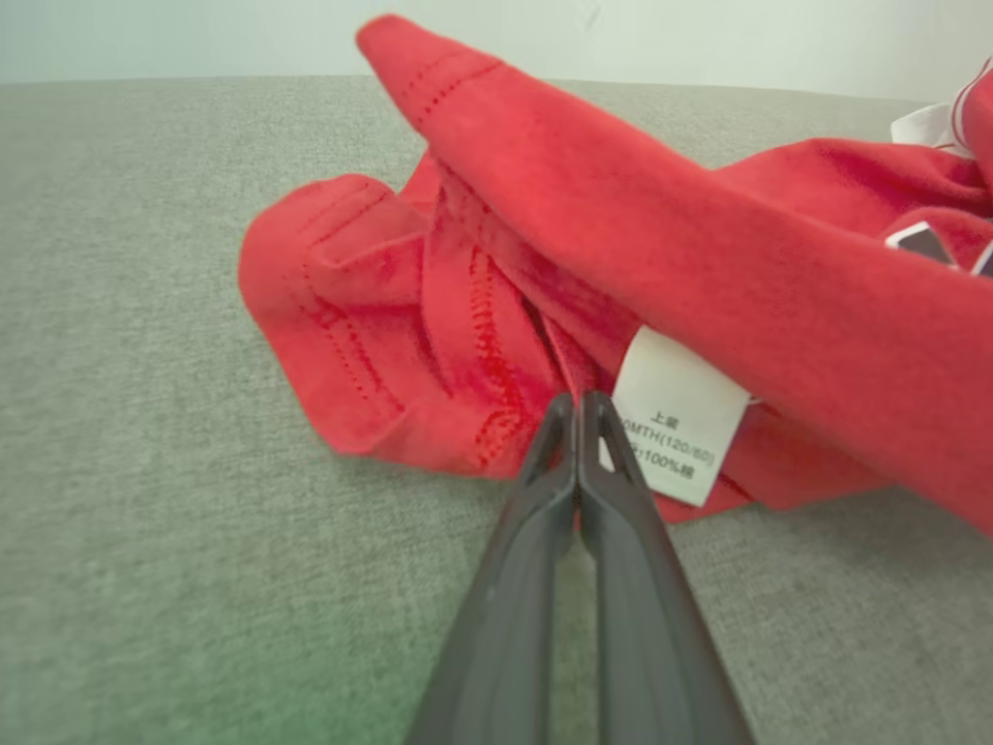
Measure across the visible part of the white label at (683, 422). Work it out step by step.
Actual size ≈ 2.4 cm
Edges: (613, 393), (731, 442)
Size in the image = √((731 − 613)² + (442 − 393)²) = 128 px
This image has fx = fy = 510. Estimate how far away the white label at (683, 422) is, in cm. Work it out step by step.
Depth = focal length × actual size ÷ size in the image = 510 × 2.4 ÷ 128 = 9.6 cm
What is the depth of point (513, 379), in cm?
10.4
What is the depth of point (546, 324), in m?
0.10
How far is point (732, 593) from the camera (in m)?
0.10
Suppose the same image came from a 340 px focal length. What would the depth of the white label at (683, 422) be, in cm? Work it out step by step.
Depth = focal length × actual size ÷ size in the image = 340 × 2.4 ÷ 128 = 6.4 cm
